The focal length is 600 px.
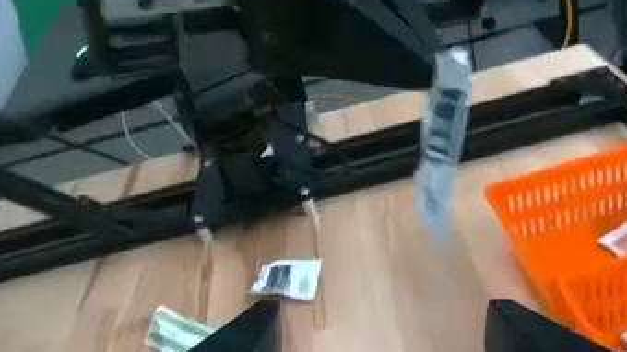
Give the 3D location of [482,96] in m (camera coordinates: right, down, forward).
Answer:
(0.191, -0.089, 0.672)

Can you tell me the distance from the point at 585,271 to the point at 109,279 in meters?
0.43

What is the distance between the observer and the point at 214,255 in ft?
1.85

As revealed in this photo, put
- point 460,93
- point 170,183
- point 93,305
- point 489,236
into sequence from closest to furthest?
1. point 460,93
2. point 489,236
3. point 93,305
4. point 170,183

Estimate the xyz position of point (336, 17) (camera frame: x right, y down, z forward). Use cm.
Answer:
(0.8, -5.4, 20.9)

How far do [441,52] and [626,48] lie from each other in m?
2.06

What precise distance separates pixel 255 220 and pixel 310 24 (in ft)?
1.28

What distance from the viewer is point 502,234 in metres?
0.48

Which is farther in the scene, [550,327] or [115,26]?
[115,26]

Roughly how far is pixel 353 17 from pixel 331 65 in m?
0.02

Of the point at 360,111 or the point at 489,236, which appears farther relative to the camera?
the point at 360,111

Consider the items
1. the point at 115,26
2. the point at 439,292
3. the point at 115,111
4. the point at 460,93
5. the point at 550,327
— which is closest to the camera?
the point at 550,327

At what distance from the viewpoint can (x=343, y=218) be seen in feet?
1.83

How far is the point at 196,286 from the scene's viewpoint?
1.743 feet

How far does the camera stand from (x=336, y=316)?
45.4cm

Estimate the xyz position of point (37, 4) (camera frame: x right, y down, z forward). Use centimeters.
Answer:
(-159.6, -99.0, 356.2)

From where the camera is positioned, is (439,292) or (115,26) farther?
(439,292)

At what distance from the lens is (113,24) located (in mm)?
219

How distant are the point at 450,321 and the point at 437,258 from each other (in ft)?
0.23

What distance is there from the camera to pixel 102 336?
0.51 meters

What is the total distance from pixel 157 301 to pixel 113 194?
0.757ft

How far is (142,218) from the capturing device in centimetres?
60.8

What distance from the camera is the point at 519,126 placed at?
581 mm
